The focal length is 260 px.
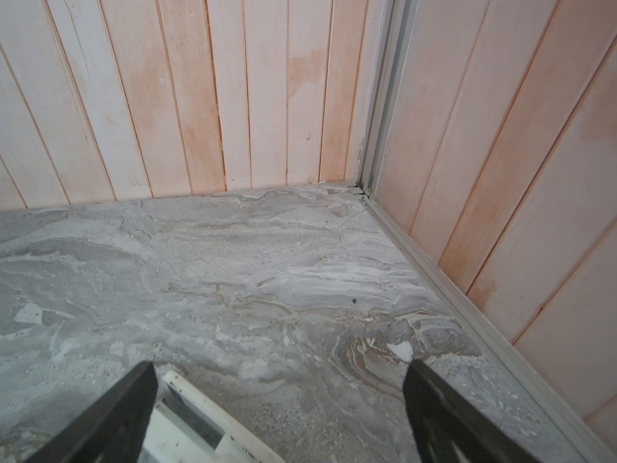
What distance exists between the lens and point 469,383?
225 millimetres

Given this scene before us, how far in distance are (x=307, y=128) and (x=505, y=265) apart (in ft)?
1.095

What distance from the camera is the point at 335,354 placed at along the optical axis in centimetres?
23.4

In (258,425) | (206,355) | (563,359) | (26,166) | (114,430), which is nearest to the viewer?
(114,430)

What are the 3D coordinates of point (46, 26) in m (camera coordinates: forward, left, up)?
(0.309, 0.353, 0.259)

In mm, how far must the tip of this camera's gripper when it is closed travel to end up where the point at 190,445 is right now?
104

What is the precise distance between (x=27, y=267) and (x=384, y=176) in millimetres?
539

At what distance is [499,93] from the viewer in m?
0.287

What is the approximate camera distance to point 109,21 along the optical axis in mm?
325

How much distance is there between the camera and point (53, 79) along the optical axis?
1.106 ft

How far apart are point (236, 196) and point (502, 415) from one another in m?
0.410

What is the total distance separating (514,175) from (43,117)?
2.052ft

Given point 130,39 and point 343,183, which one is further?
point 343,183

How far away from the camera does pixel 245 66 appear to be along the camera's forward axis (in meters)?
0.390

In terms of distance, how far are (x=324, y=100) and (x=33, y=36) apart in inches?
16.68

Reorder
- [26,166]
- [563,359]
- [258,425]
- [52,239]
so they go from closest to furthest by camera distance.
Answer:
[258,425]
[563,359]
[52,239]
[26,166]

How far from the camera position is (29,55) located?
1.045 ft

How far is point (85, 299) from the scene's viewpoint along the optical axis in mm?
258

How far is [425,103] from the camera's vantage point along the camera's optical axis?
1.241 feet

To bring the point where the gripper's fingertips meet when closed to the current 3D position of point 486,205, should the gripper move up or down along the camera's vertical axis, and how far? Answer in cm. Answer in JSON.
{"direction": "up", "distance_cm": 7.7}

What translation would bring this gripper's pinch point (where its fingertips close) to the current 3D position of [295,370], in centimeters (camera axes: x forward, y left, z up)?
(12.3, 0.2, -5.9)

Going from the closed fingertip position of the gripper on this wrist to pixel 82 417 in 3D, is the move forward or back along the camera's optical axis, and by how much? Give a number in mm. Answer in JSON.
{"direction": "back", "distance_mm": 41}

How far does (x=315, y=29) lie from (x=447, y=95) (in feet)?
0.692

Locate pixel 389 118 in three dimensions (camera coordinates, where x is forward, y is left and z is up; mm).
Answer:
(450, -134, 178)

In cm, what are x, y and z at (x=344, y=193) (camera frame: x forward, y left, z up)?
(47.2, -6.1, 6.3)

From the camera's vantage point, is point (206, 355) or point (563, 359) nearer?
point (206, 355)

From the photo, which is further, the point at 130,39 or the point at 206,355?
the point at 130,39
